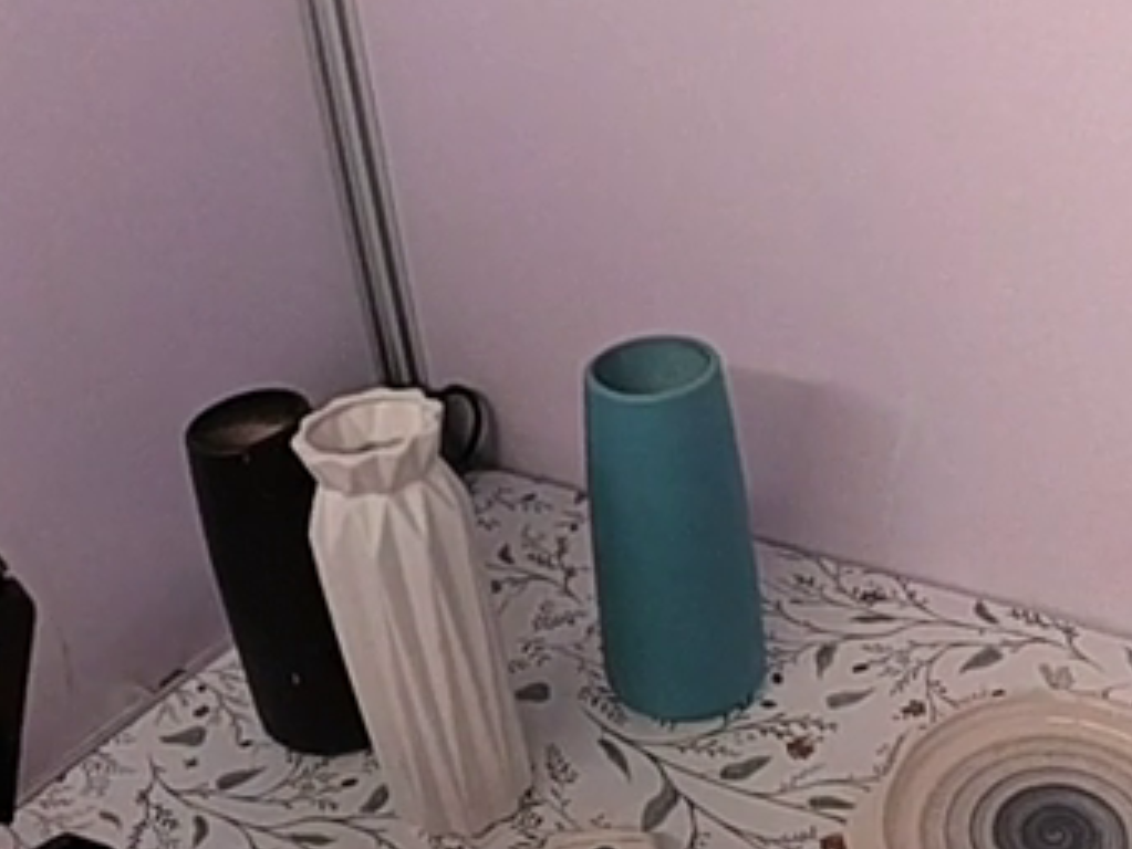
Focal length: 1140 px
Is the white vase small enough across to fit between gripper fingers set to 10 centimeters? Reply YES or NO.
YES
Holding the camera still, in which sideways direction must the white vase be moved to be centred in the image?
right
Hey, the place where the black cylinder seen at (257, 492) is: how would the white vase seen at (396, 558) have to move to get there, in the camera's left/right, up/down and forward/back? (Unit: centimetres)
8.3 left, 2.7 up, 6.7 forward
